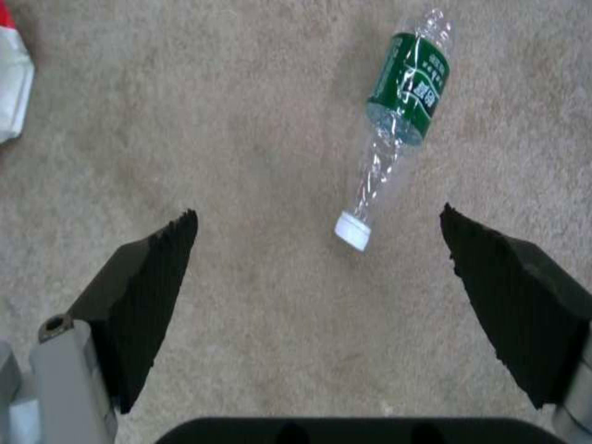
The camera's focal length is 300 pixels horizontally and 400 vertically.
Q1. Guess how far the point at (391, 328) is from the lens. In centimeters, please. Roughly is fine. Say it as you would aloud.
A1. Thirty-two centimetres.

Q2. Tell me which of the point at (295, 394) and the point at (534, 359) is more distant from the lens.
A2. The point at (295, 394).

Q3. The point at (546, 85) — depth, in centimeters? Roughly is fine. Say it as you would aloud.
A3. Thirty-one centimetres.

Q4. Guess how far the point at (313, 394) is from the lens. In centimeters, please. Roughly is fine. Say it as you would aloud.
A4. Thirty-two centimetres.

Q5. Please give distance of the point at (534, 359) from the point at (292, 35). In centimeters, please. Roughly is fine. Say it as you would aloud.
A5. Thirty centimetres.

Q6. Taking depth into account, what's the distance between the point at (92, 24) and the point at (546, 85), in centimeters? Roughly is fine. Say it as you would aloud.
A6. Forty-eight centimetres.

